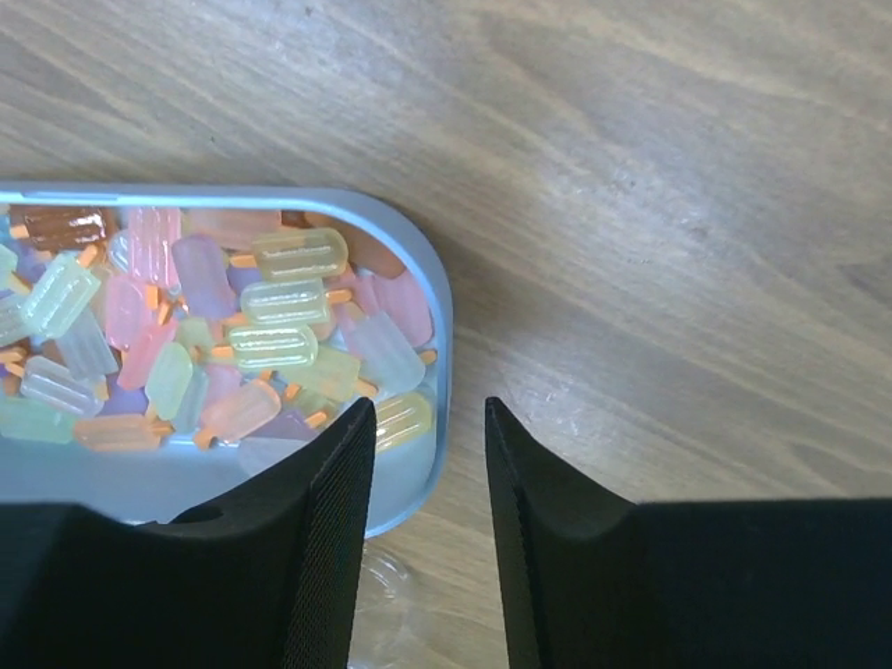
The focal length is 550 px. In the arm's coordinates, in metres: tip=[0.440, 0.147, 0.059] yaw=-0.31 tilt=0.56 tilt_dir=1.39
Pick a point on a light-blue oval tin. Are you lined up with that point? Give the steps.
Light-blue oval tin: pixel (435, 300)
Going straight down, the gripper lands at: (431, 394)
Gap right in the picture ≈ 0.002 m
Gap up in the picture ≈ 0.028 m
Picture right, in the arm's axes = (cos(yaw), sin(yaw)) = (cos(-0.31), sin(-0.31)) = (0.952, -0.305)
Picture up, in the arm's axes = (-sin(yaw), cos(yaw)) = (0.305, 0.952)
Move = gap right × picture right + gap up × picture up = 0.002 × (0.952, -0.305) + 0.028 × (0.305, 0.952) = (0.010, 0.026) m
Goal = tip + move = (0.440, 0.147) + (0.010, 0.026) = (0.450, 0.173) m
Distance to move = √(0.010² + 0.026²) = 0.028 m
Lined up (within 0.02 m)? 0.028 ≥ 0.02, so no
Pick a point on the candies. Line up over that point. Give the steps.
Candies: pixel (265, 342)
Going straight down, the gripper lands at: (431, 394)
Gap right in the picture ≈ -0.056 m
Gap up in the picture ≈ 0.010 m
Picture right, in the arm's axes = (cos(yaw), sin(yaw)) = (cos(-0.31), sin(-0.31)) = (0.952, -0.305)
Picture up, in the arm's axes = (-sin(yaw), cos(yaw)) = (0.305, 0.952)
Move = gap right × picture right + gap up × picture up = -0.056 × (0.952, -0.305) + 0.010 × (0.305, 0.952) = (-0.050, 0.027) m
Goal = tip + move = (0.440, 0.147) + (-0.050, 0.027) = (0.390, 0.174) m
Distance to move = √((-0.050)² + 0.027²) = 0.057 m
Already lined up (within 0.02 m)? 0.057 ≥ 0.02, so no
